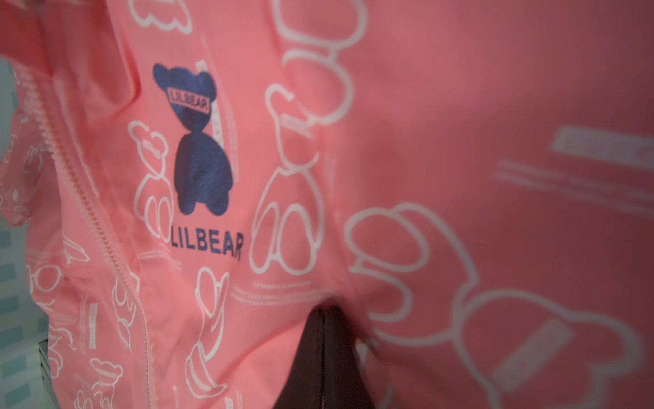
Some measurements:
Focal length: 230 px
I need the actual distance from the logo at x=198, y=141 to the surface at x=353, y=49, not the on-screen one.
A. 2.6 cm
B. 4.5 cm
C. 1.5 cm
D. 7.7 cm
D
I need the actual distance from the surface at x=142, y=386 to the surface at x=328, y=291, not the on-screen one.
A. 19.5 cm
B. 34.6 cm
A
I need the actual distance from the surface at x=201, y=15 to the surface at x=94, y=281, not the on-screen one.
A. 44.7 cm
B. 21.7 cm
B
